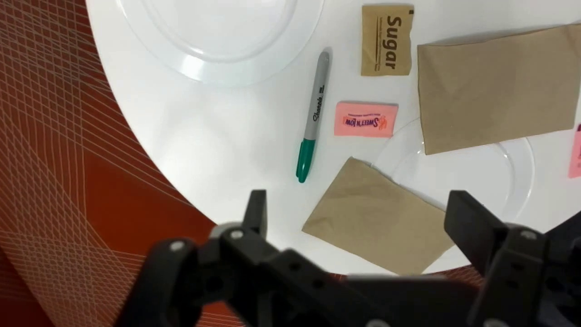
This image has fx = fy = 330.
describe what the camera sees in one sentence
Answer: A black gripper is over a round white table holding clear plates, brown napkins, a marker, and sugar and sweetener packets, with a reddish-brown patterned floor beside it.
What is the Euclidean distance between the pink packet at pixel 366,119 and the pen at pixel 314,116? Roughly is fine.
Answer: around 2 inches
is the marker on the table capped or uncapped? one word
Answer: Capped
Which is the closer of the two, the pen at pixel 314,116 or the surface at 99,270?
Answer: the pen at pixel 314,116
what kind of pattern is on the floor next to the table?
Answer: It has thin, light lines crisscrossing over a reddish-brown background.
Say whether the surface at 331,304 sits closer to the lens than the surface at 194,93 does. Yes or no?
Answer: yes
